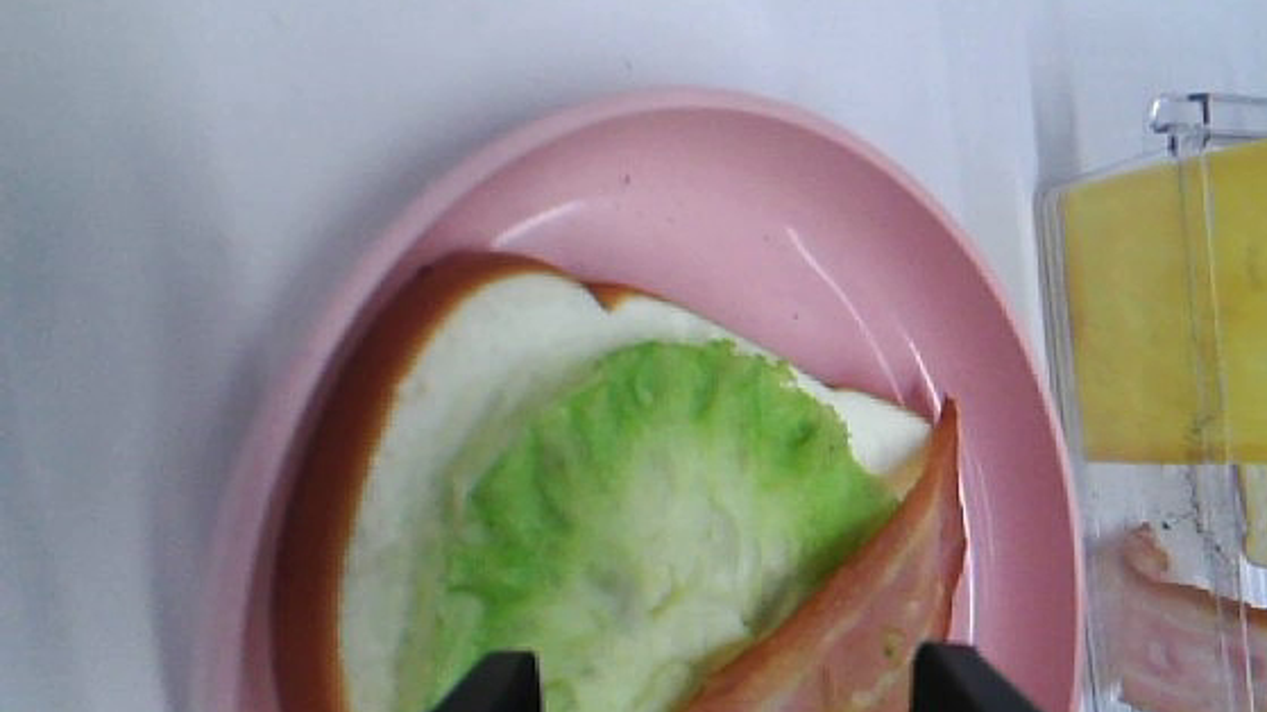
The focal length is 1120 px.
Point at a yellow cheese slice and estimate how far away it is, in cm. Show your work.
Pixel: (1227, 300)
Edge pixels: (1207, 155), (1244, 461)
Size in pixels = sqrt((1244 - 1207)^2 + (461 - 155)^2) = 308 px
Real size: about 7.9 cm
Distance = focal length * real size / size in pixels = 1120 * 7.9 / 308 = 28.7 cm
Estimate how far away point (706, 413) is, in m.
0.20
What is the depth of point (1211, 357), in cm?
29.4
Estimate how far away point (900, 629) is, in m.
0.23
